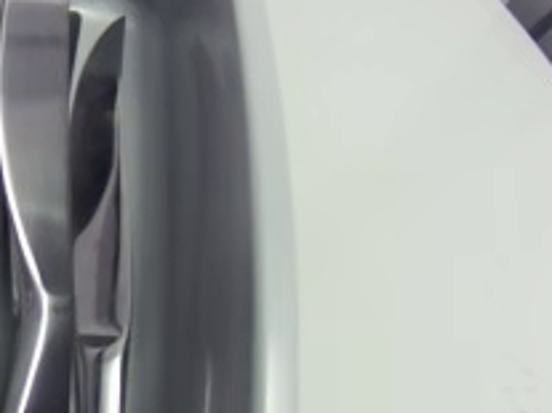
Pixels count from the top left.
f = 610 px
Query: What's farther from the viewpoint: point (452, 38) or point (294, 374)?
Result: point (452, 38)
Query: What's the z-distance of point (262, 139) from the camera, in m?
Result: about 0.132 meters
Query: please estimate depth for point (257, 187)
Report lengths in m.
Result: about 0.126 meters
